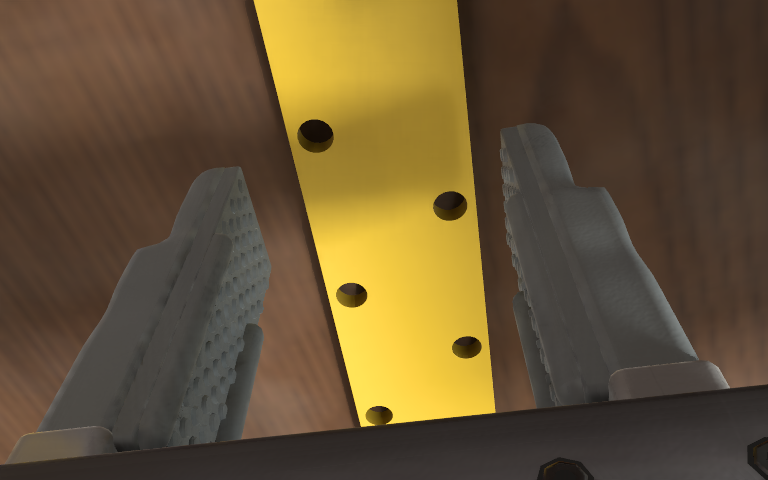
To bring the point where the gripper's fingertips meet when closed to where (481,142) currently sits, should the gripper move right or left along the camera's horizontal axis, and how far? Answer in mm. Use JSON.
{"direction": "right", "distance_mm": 27}

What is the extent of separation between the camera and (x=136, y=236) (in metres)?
0.20

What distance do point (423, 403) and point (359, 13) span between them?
0.424ft

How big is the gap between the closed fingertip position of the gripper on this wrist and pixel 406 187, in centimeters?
3.1

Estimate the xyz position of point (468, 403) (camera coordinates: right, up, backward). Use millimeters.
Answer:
(28, -55, -228)

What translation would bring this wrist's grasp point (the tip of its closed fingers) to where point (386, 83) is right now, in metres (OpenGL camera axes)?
(0.002, 0.030, -0.014)

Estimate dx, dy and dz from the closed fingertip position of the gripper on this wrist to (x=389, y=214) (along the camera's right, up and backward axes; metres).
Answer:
(0.003, -0.002, -0.035)

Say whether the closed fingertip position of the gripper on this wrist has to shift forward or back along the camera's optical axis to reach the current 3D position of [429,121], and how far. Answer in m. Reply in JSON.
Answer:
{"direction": "forward", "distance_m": 0.020}

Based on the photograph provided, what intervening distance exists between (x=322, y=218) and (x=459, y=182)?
0.04 metres

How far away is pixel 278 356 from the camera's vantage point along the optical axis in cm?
22.5

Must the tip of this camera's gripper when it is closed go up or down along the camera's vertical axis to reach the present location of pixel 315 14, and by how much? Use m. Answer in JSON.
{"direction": "up", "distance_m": 0.044}

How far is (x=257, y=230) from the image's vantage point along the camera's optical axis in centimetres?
15.2

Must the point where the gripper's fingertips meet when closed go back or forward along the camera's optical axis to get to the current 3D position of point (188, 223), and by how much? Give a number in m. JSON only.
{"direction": "back", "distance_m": 0.024}

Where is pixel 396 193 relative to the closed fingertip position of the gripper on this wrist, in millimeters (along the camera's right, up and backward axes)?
(5, 4, -31)

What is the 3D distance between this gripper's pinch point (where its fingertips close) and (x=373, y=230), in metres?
0.04

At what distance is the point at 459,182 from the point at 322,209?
0.124 ft

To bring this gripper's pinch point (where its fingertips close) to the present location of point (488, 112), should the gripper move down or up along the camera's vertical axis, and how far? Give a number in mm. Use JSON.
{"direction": "up", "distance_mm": 25}

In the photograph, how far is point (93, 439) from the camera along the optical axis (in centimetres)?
8.4

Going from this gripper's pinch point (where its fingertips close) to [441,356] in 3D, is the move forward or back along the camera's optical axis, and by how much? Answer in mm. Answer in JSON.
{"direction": "forward", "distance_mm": 64}

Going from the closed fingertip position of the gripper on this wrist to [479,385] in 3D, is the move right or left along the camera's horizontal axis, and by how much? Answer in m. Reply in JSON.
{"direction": "right", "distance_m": 0.032}
